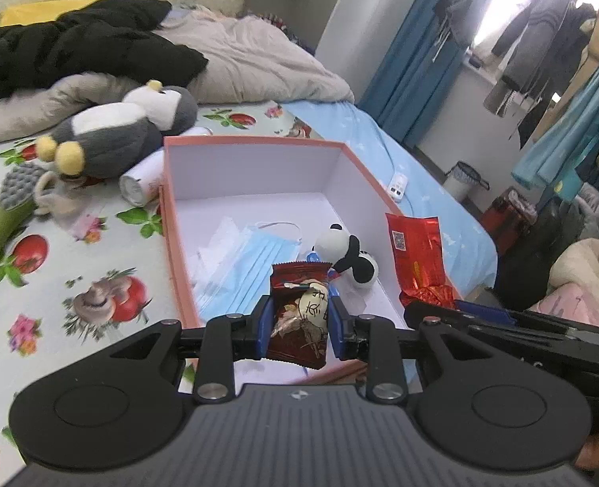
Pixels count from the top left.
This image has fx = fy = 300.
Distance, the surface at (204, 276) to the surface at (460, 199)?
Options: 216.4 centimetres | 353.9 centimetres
216.4 centimetres
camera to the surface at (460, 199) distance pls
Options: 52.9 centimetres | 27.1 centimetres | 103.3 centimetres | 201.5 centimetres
201.5 centimetres
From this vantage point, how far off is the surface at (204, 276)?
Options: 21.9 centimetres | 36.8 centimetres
36.8 centimetres
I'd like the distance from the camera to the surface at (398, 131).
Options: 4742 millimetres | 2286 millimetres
2286 millimetres
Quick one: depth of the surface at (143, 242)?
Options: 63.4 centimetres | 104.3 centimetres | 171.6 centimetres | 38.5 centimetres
38.5 centimetres
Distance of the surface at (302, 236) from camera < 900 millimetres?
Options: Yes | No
Yes
